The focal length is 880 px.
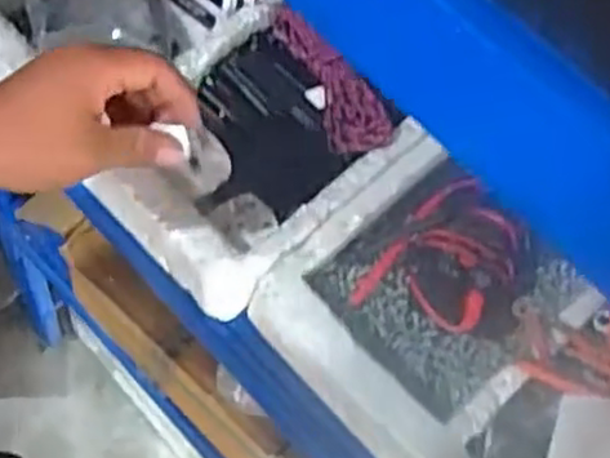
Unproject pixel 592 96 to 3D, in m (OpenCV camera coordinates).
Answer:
(0.074, -0.035, 0.245)

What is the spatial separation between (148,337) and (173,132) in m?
0.375

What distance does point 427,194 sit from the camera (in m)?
0.644

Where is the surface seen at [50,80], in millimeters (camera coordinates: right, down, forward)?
(-136, -80, 462)

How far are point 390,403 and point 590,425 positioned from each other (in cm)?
12.3

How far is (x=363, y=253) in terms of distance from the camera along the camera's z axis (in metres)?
0.635

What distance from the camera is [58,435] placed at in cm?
137.7

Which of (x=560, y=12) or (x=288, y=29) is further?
(x=288, y=29)

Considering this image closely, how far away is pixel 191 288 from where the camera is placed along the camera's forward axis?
61.3 centimetres

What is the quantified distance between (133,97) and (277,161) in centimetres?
17.0

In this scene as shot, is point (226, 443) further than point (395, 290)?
Yes

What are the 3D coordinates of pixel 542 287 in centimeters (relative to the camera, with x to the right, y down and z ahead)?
(16.6, 4.2, 65.6)

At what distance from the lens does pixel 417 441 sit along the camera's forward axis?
54.8cm

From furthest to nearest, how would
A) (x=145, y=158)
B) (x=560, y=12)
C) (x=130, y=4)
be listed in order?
(x=130, y=4), (x=145, y=158), (x=560, y=12)

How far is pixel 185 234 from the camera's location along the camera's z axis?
0.579 metres

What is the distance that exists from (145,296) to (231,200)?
226mm

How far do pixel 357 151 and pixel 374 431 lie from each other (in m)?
0.192

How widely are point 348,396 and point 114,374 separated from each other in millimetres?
907

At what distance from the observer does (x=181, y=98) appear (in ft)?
1.638

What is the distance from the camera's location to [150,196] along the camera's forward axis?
583 mm

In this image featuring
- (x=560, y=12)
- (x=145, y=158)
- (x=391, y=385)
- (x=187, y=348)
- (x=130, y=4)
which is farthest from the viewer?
(x=187, y=348)

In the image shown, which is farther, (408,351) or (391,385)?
(408,351)

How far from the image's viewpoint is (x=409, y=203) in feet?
2.113
